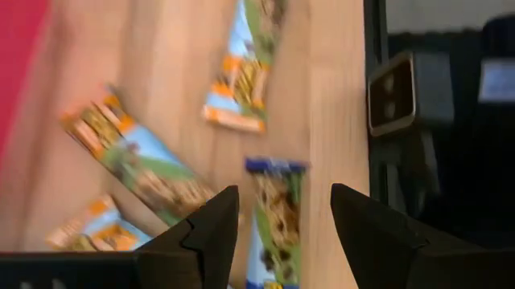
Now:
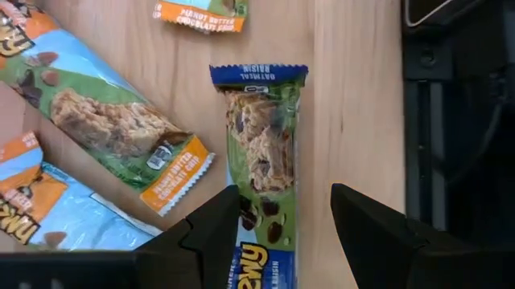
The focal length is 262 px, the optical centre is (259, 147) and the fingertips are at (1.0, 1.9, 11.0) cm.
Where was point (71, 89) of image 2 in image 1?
[147, 169]
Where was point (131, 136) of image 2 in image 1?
[187, 203]
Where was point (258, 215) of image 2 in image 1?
[276, 262]
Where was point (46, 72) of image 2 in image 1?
[130, 157]
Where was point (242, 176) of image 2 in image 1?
[266, 235]
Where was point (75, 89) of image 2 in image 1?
[150, 169]
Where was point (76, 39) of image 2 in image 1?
[148, 131]
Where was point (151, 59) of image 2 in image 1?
[197, 144]
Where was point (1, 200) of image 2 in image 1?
[92, 246]
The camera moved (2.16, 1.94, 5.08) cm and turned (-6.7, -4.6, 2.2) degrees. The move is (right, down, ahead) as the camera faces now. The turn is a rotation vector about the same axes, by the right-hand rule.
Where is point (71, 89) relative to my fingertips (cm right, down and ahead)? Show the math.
In image 1: (147, 169)
Lens distortion: small
With the camera's turn undone = (147, 169) rotated by (6.7, 4.6, -2.2) degrees = (172, 142)
Shift in x = 172 - 71 = 101 px
Pixels from centre = 172 - 259 = -87 px
Depth = (focal length * move right - pixels from centre * move ahead) / shift = (262 * 2.16 - (-87) * 5.08) / 101 = (565.92 - (-441.96)) / 101 = 1007.88 / 101 = 10.0 cm
Right of the camera ≈ -7.3 cm
Down from the camera ≈ -2.3 cm
Offset = (right, down, depth) - fingertips = (-7.3, -2.3, 10.0) - (1.0, 1.9, 11.0) = (-8.3, -4.2, -1.0) cm
Between the fingers? no
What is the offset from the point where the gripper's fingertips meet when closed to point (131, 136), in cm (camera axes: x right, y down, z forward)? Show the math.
In image 1: (187, 203)
Lens distortion: small
With the camera's turn undone = (187, 203) rotated by (6.7, 4.6, -2.2) degrees = (212, 173)
Shift in x = 212 - 131 = 81 px
Pixels from centre = 212 - 259 = -47 px
Depth = (focal length * move right - pixels from centre * move ahead) / shift = (262 * 2.16 - (-47) * 5.08) / 81 = (565.92 - (-238.76)) / 81 = 804.68 / 81 = 9.9 cm
Right of the camera = (x - centre x) * depth / focal length = (131 - 259) * 9.9 / 262 = -4.8 cm
Down from the camera = (y - centre y) * depth / focal length = (136 - 147) * 9.9 / 262 = -0.4 cm
Offset = (right, down, depth) - fingertips = (-4.8, -0.4, 9.9) - (1.0, 1.9, 11.0) = (-5.8, -2.3, -1.1) cm
Between the fingers? no
